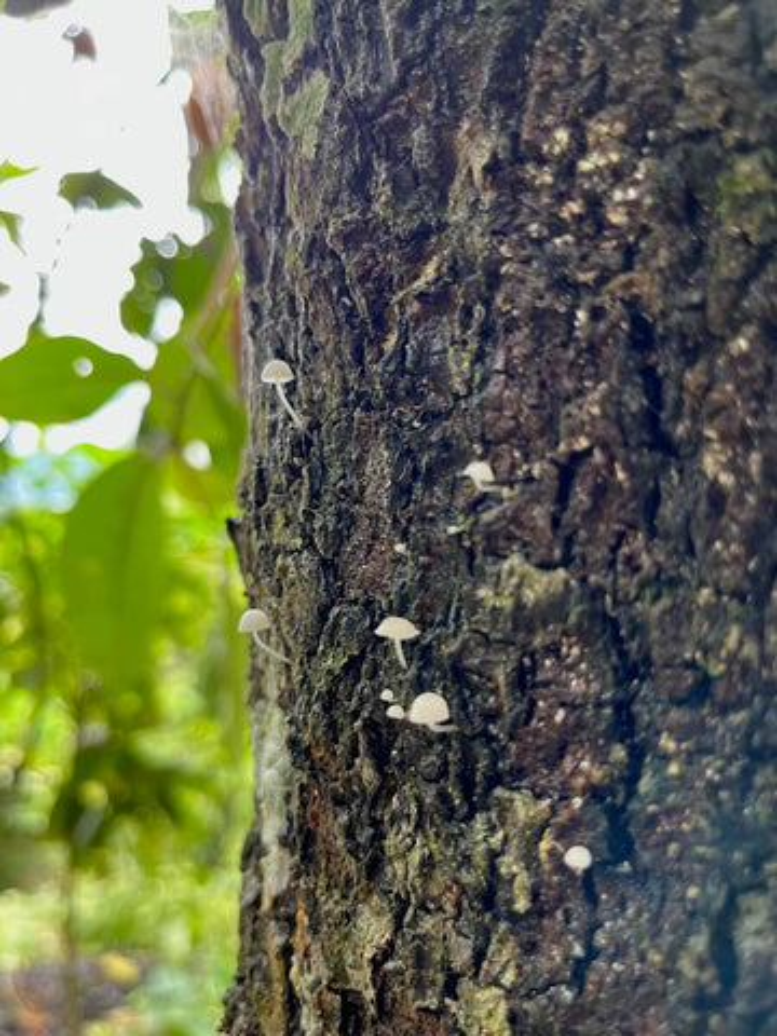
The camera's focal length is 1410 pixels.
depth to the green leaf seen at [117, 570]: 0.746 m
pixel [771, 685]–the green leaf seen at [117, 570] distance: 0.436 m
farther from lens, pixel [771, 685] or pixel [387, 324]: Pixel [387, 324]
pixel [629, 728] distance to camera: 0.399 m
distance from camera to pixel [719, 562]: 0.394 m
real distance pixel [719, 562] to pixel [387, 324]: 0.130 m
